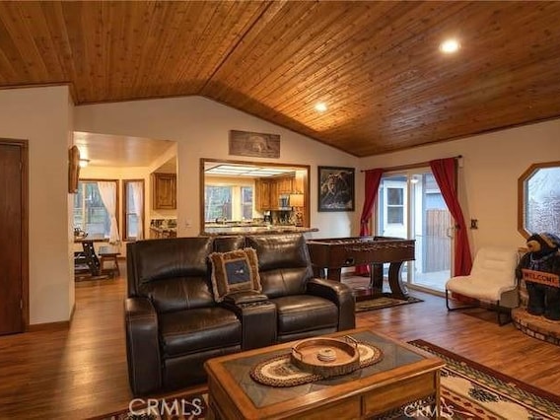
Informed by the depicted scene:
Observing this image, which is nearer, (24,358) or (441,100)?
(24,358)

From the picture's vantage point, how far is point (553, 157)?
4119 mm

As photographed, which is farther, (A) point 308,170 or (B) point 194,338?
(A) point 308,170

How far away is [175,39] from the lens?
3.50 meters

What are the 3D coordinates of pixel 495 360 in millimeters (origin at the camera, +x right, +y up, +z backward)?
(1918, -1338, -3150)

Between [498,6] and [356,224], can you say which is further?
[356,224]

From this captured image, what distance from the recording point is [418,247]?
6169mm

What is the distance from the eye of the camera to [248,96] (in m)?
5.41

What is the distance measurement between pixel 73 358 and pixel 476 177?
527 cm

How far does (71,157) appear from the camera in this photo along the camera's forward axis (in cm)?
435

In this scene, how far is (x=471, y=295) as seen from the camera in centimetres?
430

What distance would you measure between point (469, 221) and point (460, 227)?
0.48 ft

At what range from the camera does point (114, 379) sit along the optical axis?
9.57ft

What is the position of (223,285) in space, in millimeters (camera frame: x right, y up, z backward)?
(-506, -677, -3246)

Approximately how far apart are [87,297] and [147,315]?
145 inches

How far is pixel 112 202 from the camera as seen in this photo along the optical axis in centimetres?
930

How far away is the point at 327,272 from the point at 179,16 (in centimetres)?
355

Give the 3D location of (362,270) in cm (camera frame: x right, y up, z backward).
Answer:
(160, -118, -694)

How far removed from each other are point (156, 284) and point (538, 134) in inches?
182

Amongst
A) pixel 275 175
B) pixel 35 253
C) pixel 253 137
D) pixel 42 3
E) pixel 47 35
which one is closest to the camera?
pixel 42 3

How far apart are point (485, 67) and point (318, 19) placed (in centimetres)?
170

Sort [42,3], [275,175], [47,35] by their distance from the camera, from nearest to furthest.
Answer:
[42,3] < [47,35] < [275,175]

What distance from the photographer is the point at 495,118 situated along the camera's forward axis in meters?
4.48
